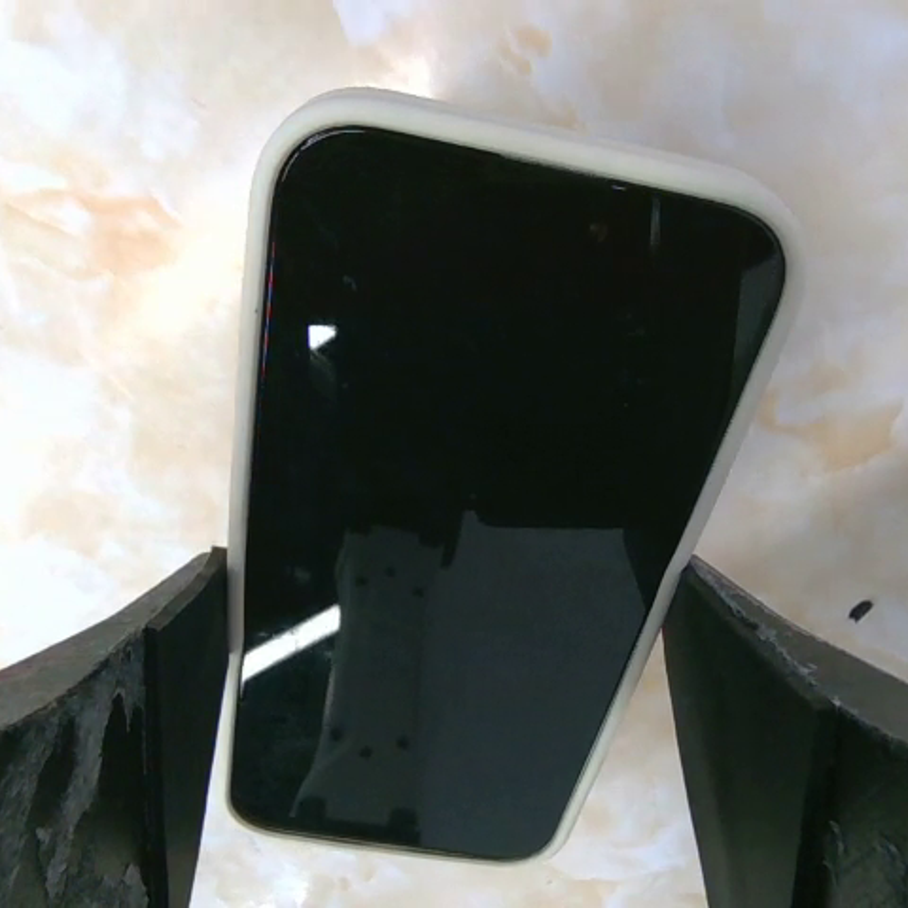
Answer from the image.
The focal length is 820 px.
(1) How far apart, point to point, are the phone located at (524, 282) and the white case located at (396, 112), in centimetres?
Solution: 2.6 cm.
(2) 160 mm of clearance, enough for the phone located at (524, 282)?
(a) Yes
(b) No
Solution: (a)
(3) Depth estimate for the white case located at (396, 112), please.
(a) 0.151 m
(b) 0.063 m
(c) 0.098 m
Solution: (c)
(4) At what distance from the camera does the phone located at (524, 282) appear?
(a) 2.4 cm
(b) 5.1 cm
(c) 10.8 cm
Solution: (c)
